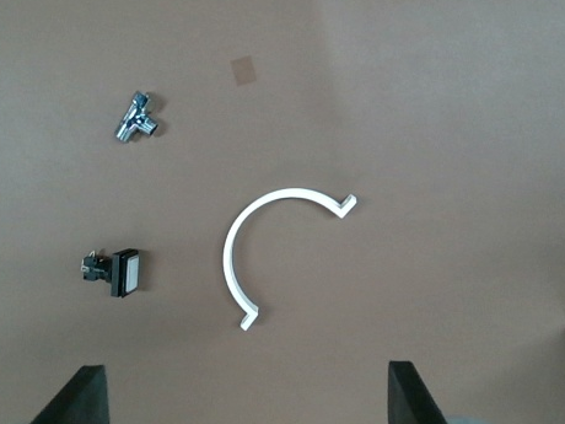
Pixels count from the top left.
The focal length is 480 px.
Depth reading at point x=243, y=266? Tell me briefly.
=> Along the camera's viewing axis, point x=243, y=266 is 562 mm out.
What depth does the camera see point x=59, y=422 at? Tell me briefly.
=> The range from the camera to point x=59, y=422 is 120 mm.
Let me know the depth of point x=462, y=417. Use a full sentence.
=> Seen from the camera, point x=462, y=417 lies at a depth of 586 mm.
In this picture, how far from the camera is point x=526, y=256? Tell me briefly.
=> Point x=526, y=256 appears at a camera distance of 560 mm.
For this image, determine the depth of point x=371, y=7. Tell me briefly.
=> Measured from the camera, point x=371, y=7 is 523 mm away.
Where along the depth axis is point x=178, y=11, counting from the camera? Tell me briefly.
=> Point x=178, y=11 sits 524 mm from the camera.
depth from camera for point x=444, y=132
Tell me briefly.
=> The photo places point x=444, y=132 at a depth of 542 mm.
